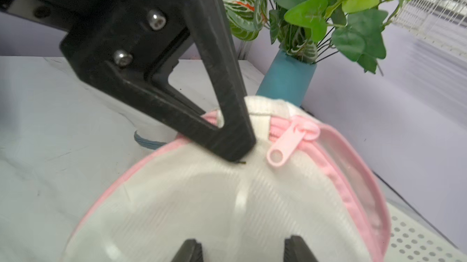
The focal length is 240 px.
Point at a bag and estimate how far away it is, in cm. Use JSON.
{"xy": [300, 188], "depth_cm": 9.9}
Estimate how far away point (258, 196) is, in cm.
9.8
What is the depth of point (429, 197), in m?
0.523
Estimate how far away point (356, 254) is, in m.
0.098
